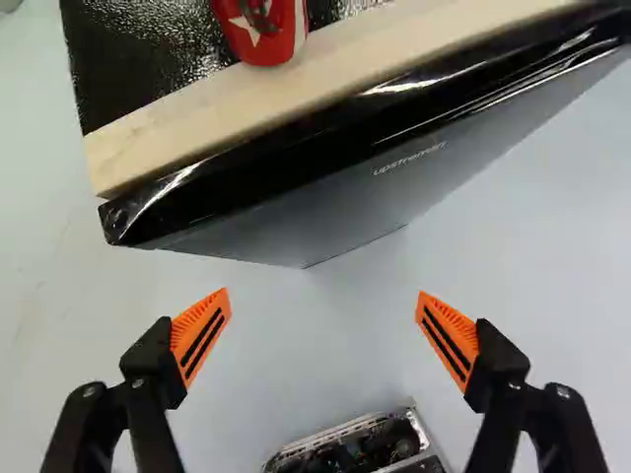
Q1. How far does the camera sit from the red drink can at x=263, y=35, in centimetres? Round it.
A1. The red drink can at x=263, y=35 is at a depth of 15 centimetres.

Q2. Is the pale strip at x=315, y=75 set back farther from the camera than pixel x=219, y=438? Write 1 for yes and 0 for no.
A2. 0

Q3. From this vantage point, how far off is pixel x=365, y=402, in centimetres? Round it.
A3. Pixel x=365, y=402 has a depth from the camera of 86 centimetres.

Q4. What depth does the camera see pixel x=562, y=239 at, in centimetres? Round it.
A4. The depth of pixel x=562, y=239 is 91 centimetres.

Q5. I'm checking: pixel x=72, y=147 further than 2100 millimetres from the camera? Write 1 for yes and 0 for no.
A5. 0

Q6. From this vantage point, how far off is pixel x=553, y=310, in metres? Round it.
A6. The camera sees pixel x=553, y=310 at a depth of 0.88 metres.

